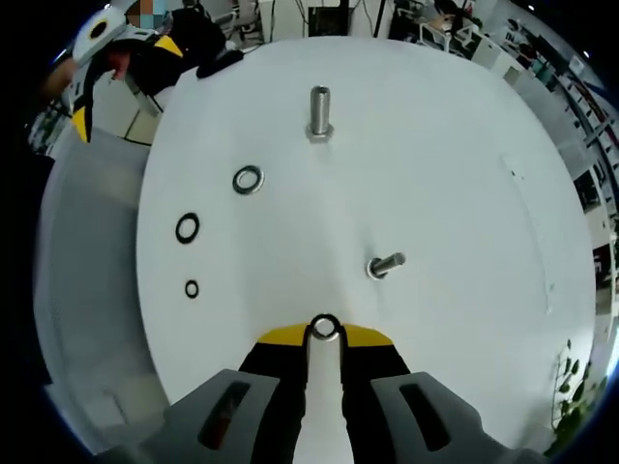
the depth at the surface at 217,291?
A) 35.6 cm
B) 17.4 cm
B)
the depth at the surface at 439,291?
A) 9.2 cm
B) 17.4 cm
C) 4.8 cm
B)
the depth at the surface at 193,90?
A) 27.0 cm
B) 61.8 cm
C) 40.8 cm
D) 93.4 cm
A)
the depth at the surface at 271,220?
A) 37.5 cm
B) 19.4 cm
B)
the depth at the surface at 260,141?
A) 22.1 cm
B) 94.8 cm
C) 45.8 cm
A)
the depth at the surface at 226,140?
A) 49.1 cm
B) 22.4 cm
B)
